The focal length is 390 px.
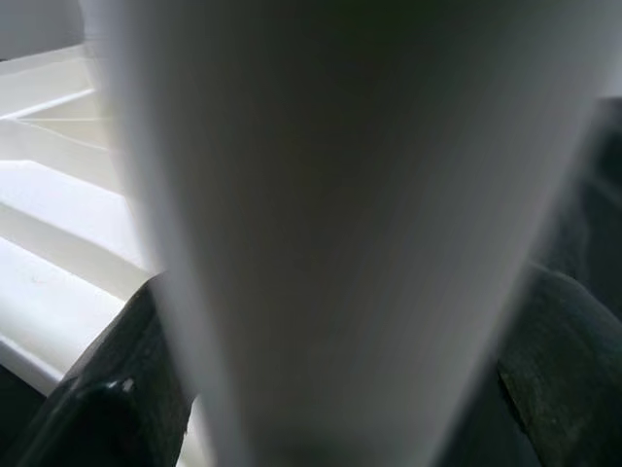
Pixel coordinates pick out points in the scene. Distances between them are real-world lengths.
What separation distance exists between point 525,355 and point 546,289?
0.01 m

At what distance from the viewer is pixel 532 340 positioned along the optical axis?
0.07 metres

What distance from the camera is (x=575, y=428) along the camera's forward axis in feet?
0.21

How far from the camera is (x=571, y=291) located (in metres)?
0.07

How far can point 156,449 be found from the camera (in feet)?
0.22

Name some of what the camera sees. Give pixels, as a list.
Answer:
- wide white column (341, 225)

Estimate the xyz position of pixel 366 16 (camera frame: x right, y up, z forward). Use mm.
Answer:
(12, 46, 84)

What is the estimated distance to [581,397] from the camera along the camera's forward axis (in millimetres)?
62

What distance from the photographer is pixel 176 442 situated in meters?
0.07

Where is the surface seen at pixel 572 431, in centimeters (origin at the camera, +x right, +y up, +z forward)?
(4.2, -3.2, 6.3)

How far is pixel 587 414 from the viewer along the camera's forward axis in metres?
0.06

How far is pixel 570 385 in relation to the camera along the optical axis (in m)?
0.06
